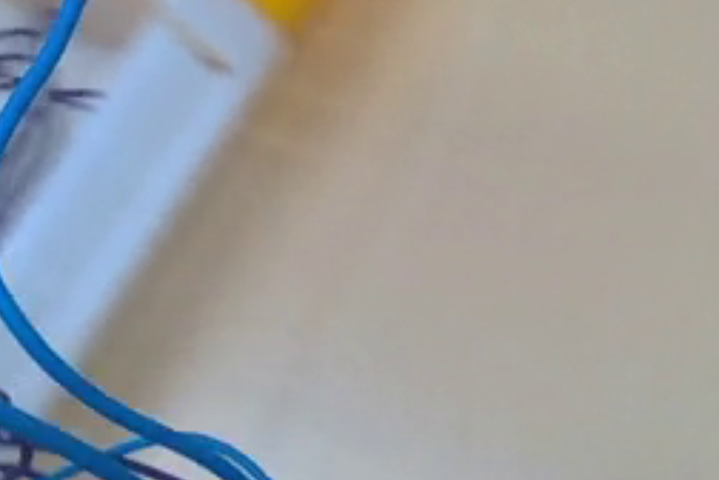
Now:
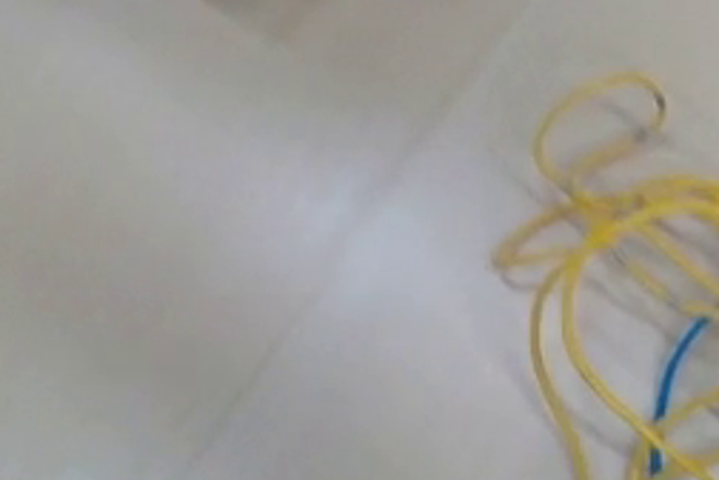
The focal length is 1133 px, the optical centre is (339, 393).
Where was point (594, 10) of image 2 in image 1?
[348, 427]
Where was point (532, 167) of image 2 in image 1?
out of view
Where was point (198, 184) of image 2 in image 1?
out of view
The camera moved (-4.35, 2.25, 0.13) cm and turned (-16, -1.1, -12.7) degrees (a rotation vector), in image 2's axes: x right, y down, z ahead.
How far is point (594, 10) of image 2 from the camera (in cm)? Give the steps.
Match in image 1: (348, 427)
Lens distortion: small
Without the rotation = (348, 427) rotated by (16, 1.1, 12.7) degrees = (398, 111)
Parallax in x = 398 - 594 = -196 px
Pixels from centre = 398 - 339 = 59 px
Depth = (focal length * move right - pixels from centre * move ahead) / parallax = (1133 * (-4.35) - 59 * 0.13) / (-196) = (-4928.55 - 7.67) / (-196) = -4936.22 / (-196) = 25.2 cm
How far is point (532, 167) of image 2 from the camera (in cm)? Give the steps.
Match in image 1: out of view, so can't triangulate
Estimated depth: about 25.1 cm
